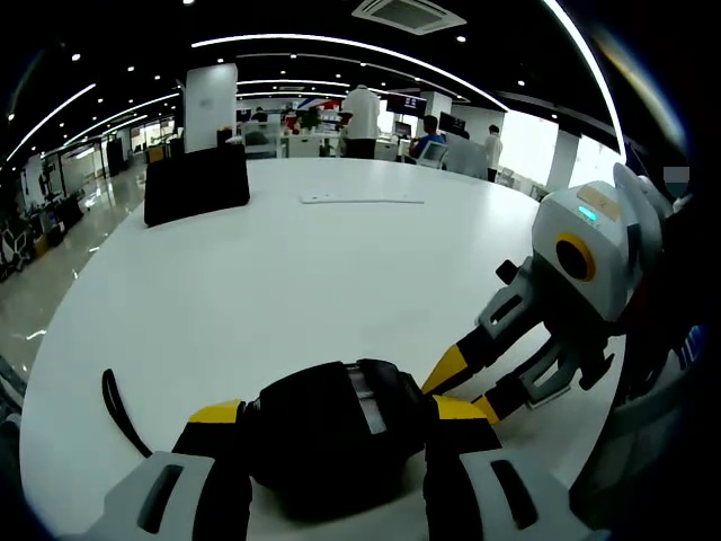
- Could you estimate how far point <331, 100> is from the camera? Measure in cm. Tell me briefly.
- Maybe 492.3 centimeters.
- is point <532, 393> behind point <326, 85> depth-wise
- nope
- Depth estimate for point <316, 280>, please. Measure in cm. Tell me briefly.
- Maybe 26.2 centimeters.
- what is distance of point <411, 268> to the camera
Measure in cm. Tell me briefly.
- Maybe 30.2 centimeters.
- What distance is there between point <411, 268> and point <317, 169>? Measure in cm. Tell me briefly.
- Looks like 58.7 centimeters.
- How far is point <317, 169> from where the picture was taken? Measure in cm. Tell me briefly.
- It's about 72.8 centimeters away.
